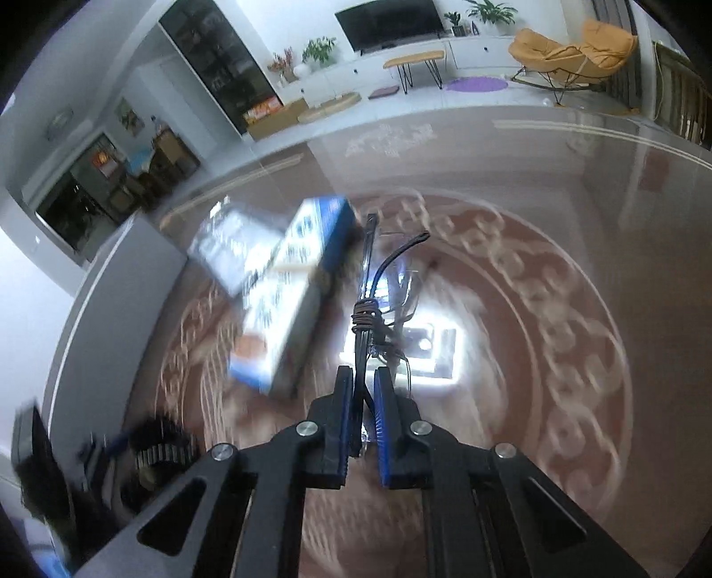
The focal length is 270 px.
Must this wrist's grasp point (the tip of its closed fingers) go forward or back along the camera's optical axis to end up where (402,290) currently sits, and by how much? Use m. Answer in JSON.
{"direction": "forward", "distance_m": 0.031}

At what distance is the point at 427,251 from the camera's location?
0.17 metres

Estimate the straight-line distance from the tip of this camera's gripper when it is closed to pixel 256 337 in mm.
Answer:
69

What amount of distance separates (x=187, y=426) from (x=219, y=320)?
9.5cm

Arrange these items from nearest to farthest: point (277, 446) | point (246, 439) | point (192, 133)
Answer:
1. point (277, 446)
2. point (246, 439)
3. point (192, 133)

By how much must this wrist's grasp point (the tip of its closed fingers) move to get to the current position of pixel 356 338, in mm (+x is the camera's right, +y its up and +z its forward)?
(-3, 21, 0)

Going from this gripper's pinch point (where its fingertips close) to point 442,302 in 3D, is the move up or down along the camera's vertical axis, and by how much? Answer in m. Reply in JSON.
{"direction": "up", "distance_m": 0.038}

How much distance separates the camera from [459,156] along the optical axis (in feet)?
0.70

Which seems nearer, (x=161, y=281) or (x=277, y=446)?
(x=277, y=446)

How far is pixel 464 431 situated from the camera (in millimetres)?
109

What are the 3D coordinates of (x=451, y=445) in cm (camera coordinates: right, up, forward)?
(2.5, -3.9, 6.6)

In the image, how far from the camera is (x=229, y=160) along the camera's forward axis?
2547mm

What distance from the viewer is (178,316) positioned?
0.824ft

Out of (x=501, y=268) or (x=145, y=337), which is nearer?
(x=501, y=268)

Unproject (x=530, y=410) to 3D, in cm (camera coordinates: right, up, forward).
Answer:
(7.8, -4.8, 10.1)

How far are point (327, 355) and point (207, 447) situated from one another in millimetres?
115

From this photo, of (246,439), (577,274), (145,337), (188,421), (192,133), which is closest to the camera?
(577,274)

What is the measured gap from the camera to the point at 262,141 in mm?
2386

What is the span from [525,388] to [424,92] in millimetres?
2325

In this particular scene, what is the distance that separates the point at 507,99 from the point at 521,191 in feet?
5.98

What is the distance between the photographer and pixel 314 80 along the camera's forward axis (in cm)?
200.6

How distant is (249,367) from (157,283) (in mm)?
227

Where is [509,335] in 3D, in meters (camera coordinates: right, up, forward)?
(0.076, -0.015, 0.124)

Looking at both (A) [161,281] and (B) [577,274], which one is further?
(A) [161,281]

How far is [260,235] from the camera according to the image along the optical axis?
0.24 meters

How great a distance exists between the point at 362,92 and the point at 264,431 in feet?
9.22

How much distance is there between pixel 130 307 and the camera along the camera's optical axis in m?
0.23
